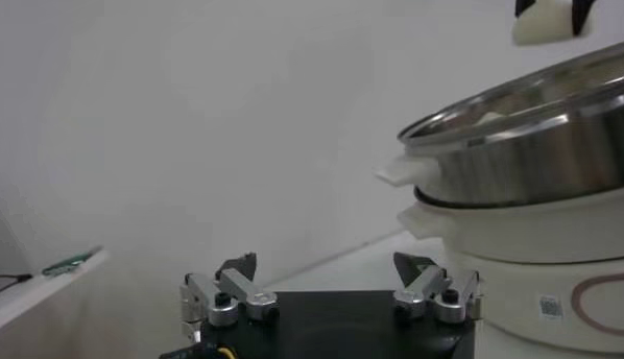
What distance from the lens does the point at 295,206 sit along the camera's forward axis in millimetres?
693

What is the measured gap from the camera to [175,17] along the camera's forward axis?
63.0 cm

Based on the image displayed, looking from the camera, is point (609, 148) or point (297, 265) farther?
point (297, 265)

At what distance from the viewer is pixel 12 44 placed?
0.621 meters

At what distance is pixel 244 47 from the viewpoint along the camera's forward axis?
64.4cm

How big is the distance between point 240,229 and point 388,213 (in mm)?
304

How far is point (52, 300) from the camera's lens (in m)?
0.687

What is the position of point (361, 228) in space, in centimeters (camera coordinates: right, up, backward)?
(10.2, -10.0, -70.9)

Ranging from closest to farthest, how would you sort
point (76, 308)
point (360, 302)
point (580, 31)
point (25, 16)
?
1. point (360, 302)
2. point (580, 31)
3. point (25, 16)
4. point (76, 308)

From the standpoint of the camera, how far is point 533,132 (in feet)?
0.814

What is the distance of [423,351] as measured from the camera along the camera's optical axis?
132 millimetres

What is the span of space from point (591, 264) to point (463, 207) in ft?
0.326

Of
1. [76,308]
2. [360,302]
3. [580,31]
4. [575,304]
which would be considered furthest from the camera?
[76,308]

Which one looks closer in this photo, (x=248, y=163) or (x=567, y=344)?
(x=567, y=344)

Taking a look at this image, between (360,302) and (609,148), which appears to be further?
(609,148)

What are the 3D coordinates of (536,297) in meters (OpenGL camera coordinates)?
(0.193, -0.102, -0.294)

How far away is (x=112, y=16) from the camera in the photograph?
0.623 metres

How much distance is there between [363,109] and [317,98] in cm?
9.2

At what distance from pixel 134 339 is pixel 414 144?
0.705 m

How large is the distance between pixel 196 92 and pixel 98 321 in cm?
51.5

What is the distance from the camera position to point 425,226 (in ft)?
1.150

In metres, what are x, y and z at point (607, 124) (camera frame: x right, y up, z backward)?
(0.197, 0.036, -0.228)

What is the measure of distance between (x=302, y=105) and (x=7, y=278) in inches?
25.75
